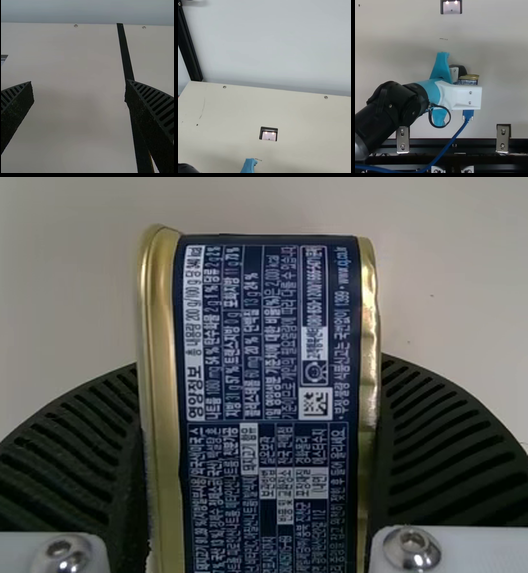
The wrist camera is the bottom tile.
Query: I need the actual distance from pixel 265,363 to the can located at 268,444, not the on-screen one.
Result: approx. 0.016 metres
Query: Next, the distance between pixel 158,543 and pixel 101,255.
Result: approx. 0.130 metres
Query: For this image, is the camera closer to pixel 265,363 or not, when compared with pixel 61,240?
Result: yes
Query: Tell me how far into the scene the can located at 268,444 sits, measured from the camera.
Result: approx. 0.101 metres
Query: Which of pixel 174,541 and pixel 101,255 is at the greater distance from the camera?
Result: pixel 101,255
